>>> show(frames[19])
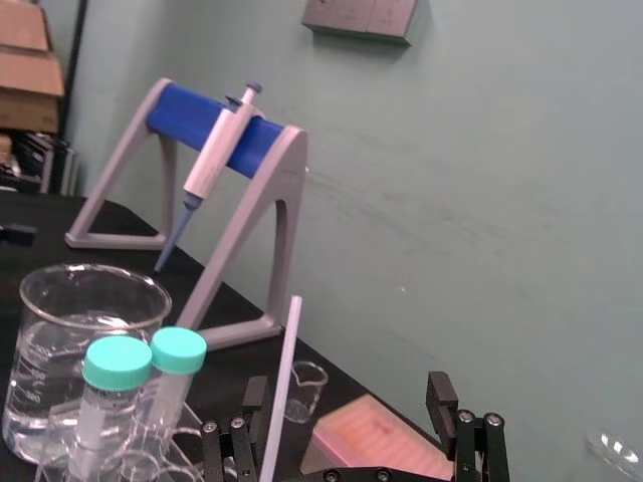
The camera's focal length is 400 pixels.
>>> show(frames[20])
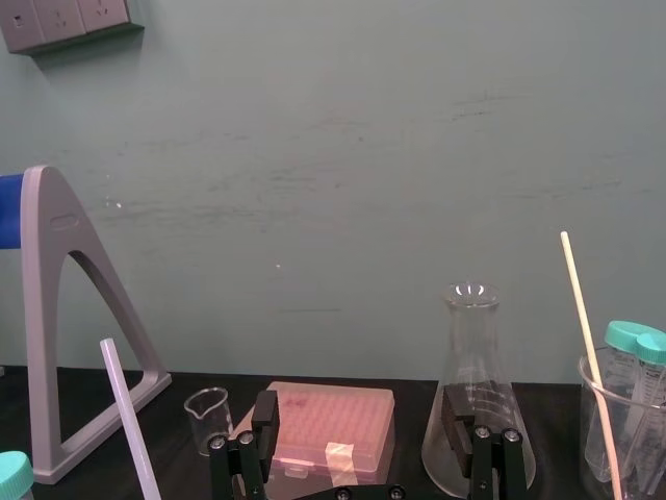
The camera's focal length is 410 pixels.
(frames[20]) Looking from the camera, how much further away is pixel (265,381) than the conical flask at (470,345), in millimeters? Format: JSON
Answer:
{"estimate_mm": 202}
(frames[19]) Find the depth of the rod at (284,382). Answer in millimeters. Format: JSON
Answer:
{"estimate_mm": 239}
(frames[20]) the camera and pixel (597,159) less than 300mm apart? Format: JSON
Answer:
{"estimate": false}
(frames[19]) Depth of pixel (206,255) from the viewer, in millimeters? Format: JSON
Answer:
{"estimate_mm": 1116}
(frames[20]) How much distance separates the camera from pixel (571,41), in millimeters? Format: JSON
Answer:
{"estimate_mm": 541}
